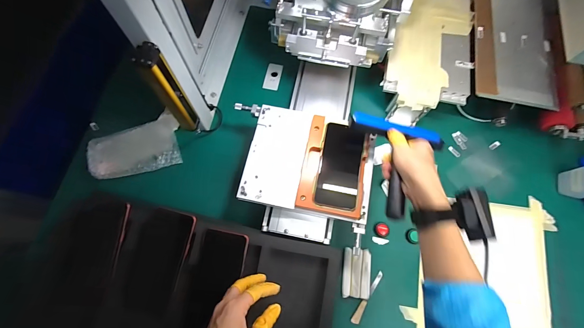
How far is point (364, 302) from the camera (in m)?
0.573
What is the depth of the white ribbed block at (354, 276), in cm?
57.8
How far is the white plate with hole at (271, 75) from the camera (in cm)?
72.8
